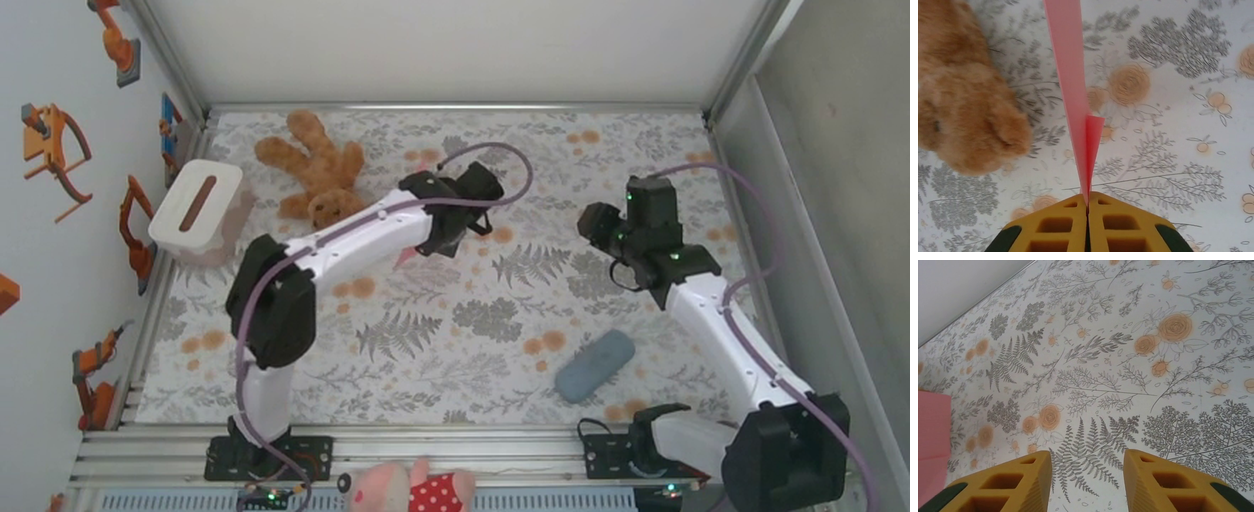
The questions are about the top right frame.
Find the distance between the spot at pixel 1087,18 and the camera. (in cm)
22.3
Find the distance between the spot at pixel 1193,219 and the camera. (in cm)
18.2
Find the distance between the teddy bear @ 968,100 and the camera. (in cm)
18.8
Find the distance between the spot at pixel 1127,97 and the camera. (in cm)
20.6
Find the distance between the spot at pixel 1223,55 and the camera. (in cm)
17.3
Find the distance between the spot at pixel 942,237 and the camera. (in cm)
32.2
